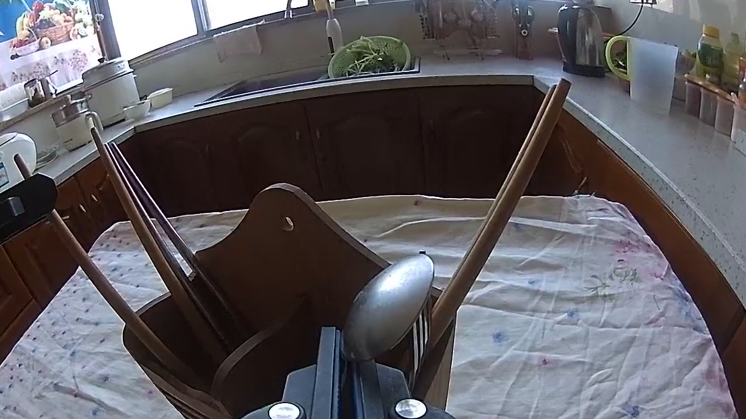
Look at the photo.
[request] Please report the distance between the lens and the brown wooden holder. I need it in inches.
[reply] Looks like 6.7 inches.
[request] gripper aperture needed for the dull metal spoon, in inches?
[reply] Around 0.7 inches across.
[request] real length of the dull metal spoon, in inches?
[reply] My estimate is 1.5 inches.
